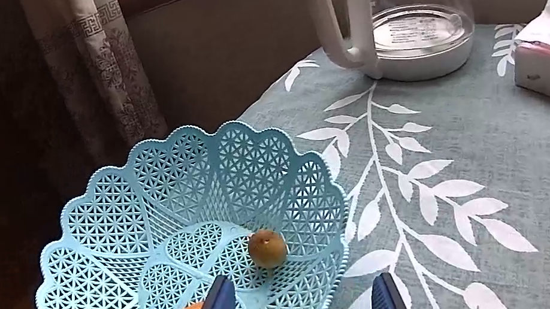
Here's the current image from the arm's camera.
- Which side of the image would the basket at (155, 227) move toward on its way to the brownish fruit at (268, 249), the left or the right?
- Right
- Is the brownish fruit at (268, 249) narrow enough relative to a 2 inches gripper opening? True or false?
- True
